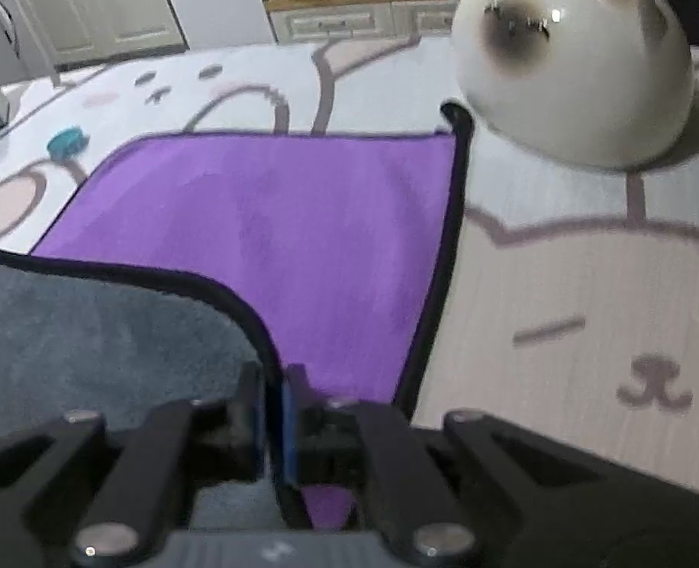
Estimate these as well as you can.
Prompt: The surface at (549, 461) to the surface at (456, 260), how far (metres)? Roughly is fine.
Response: ~0.22 metres

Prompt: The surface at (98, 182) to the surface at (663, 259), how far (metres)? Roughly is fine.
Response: ~0.40 metres

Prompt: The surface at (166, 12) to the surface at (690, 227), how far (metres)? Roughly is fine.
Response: ~2.42 metres

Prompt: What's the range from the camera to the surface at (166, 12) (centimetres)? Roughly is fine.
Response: ~217 centimetres

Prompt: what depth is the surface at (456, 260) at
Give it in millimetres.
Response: ~296 millimetres

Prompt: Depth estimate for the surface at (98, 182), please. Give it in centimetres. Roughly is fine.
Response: ~41 centimetres

